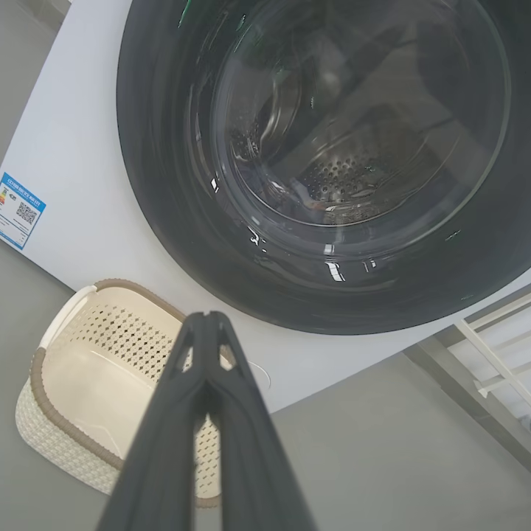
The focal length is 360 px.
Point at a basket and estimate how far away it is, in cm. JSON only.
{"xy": [107, 341], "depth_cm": 54.7}
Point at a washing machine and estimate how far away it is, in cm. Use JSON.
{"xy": [332, 163], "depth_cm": 40.5}
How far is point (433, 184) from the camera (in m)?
0.385
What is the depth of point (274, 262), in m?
0.442
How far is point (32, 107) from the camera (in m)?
0.412
